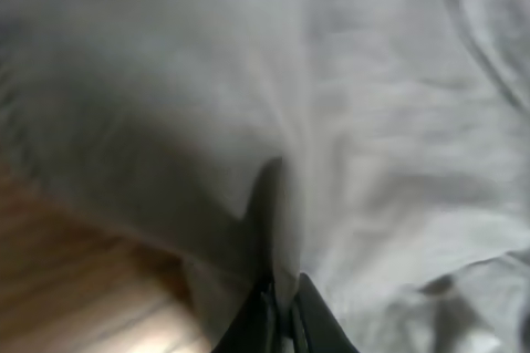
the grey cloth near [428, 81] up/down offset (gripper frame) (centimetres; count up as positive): 2.9
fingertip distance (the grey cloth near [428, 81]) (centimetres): 13.9
